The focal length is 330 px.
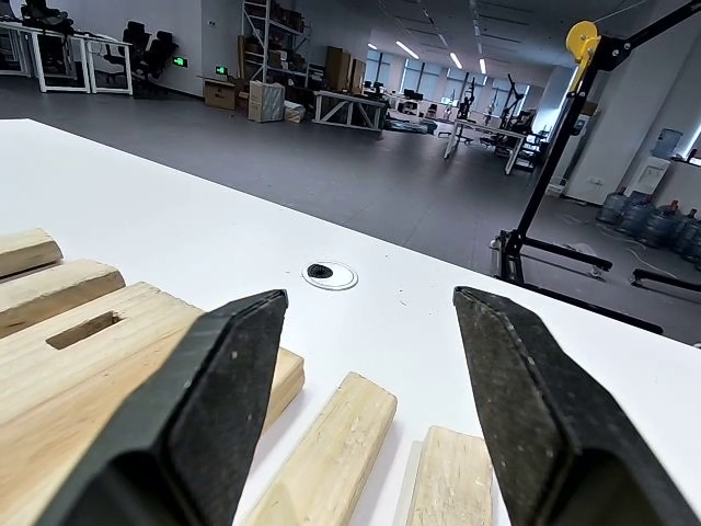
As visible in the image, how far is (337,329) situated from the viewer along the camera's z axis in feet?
0.923

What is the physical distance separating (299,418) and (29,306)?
0.186m

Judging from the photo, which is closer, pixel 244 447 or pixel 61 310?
pixel 244 447

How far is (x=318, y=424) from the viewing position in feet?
0.579

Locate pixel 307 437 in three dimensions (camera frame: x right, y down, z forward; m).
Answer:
(-0.026, 0.080, 0.168)

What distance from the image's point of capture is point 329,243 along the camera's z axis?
1.380 ft

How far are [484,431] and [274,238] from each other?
0.362m

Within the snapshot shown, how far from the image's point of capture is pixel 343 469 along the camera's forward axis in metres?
0.157

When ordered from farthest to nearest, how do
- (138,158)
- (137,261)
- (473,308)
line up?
(138,158) > (137,261) > (473,308)

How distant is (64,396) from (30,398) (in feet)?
0.045

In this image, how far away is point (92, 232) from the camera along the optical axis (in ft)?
1.119

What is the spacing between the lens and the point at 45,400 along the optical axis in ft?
0.500

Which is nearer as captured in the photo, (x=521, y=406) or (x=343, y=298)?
(x=521, y=406)

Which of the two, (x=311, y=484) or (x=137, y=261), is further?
(x=137, y=261)

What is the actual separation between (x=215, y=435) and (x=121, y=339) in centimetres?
17.0

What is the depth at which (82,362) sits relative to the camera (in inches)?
6.81

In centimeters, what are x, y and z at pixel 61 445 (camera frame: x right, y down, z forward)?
(-12.4, 6.9, 13.8)

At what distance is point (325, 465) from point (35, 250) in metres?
0.284

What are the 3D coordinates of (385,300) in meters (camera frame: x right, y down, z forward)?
(0.027, 0.021, 0.332)

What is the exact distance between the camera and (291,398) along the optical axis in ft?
0.678

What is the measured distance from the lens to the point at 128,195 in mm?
432

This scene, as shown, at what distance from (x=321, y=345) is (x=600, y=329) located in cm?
30.5

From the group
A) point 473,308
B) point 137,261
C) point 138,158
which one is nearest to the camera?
point 473,308
